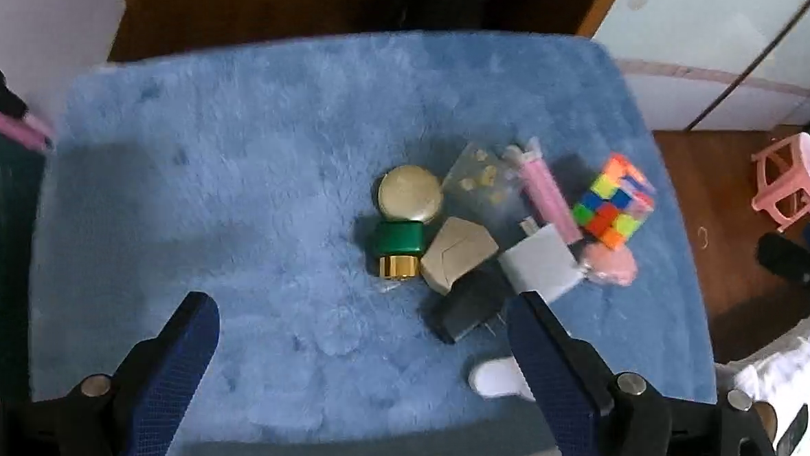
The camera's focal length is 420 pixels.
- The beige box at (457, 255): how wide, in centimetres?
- 4.0 centimetres
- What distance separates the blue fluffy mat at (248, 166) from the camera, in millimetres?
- 369 millimetres
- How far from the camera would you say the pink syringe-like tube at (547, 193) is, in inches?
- 13.6 inches
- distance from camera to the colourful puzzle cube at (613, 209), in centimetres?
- 31.2 centimetres
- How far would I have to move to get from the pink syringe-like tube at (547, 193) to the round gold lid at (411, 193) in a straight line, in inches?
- 4.8 inches
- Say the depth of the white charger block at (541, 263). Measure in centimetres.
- 31.3 centimetres
